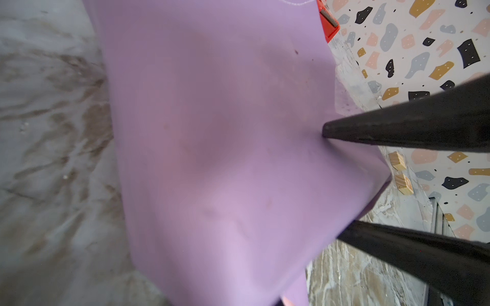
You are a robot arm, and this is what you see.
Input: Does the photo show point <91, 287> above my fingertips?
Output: No.
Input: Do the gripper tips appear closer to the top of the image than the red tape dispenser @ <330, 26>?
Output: No.
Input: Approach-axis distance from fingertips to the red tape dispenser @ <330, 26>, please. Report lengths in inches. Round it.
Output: For the fingertips to be even with the red tape dispenser @ <330, 26>, the arm must advance 8 inches.
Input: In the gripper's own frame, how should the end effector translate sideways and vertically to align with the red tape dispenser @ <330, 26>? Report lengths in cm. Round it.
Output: In the end effector's frame, pointing the fingers straight at the red tape dispenser @ <330, 26> calls for a shift of 11 centimetres to the right and 13 centimetres up.
